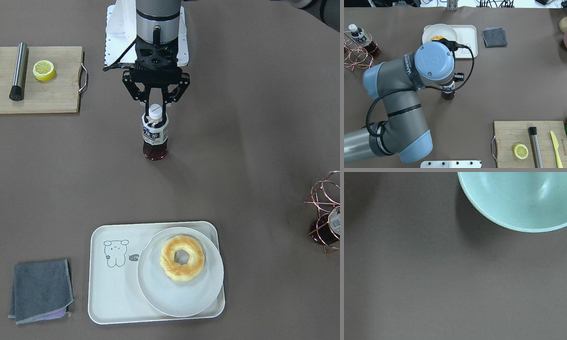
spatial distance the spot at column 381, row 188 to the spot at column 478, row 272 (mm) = 132
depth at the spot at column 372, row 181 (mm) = 393
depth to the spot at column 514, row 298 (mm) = 400
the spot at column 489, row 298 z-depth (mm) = 398
